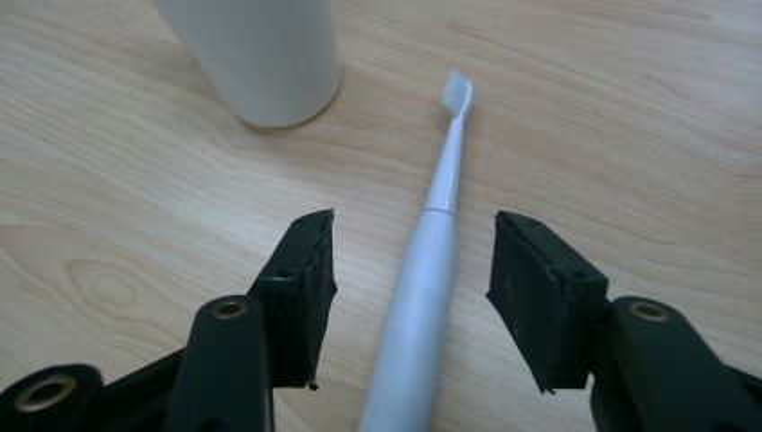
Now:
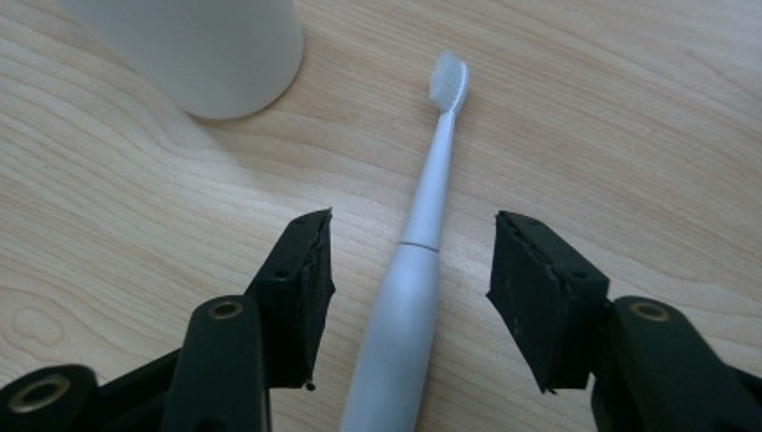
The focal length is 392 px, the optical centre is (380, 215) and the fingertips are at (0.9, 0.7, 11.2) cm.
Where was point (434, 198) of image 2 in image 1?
[449, 178]
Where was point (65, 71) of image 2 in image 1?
[148, 96]
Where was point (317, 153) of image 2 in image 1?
[351, 153]
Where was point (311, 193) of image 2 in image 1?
[346, 182]
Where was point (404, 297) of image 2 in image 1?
[425, 268]
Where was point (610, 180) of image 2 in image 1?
[591, 168]
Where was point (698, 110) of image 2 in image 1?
[658, 116]
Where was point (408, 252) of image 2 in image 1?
[431, 217]
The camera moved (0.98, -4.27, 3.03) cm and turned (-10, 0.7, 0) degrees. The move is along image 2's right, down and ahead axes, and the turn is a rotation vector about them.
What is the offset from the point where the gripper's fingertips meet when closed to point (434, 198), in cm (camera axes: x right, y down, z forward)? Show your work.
Same point in image 1: (449, 178)
Lens distortion: small
Corrected for the turn = (449, 178) rotated by (10, -0.7, 0) degrees = (446, 107)
Shift in y = 107 - 198 = -91 px
Pixels from centre = 107 - 215 = -108 px
Depth = (focal length * move down - pixels from centre * move ahead) / shift = (392 * (-4.27) - (-108) * 3.03) / (-91) = (-1673.84 - (-327.24)) / (-91) = -1346.6 / (-91) = 14.8 cm
Right of the camera = (x - centre x) * depth / focal length = (434 - 380) * 14.8 / 392 = 2.0 cm
Down from the camera = (y - centre y) * depth / focal length = (198 - 215) * 14.8 / 392 = -0.6 cm
From the fingertips = (right, down, depth) - fingertips = (2.0, -0.6, 14.8) - (0.9, 0.7, 11.2) = (1.1, -1.3, 3.6) cm
Between the fingers? no
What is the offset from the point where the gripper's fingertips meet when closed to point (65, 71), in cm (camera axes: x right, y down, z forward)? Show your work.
Same point in image 1: (148, 96)
Lens distortion: small
Corrected for the turn = (148, 96) rotated by (10, -0.7, 0) degrees = (124, 15)
Shift in x = 124 - 65 = 59 px
Pixels from centre = 124 - 380 = -256 px
Depth = (focal length * move right - pixels from centre * move ahead) / shift = (392 * 0.98 - (-256) * 3.03) / 59 = (384.16 - (-775.68)) / 59 = 1159.84 / 59 = 19.7 cm
Right of the camera ~ -16.0 cm
Down from the camera ~ -7.3 cm
From the fingertips = (right, down, depth) - fingertips = (-16.0, -7.3, 19.7) - (0.9, 0.7, 11.2) = (-16.9, -8.0, 8.5) cm
Between the fingers? no
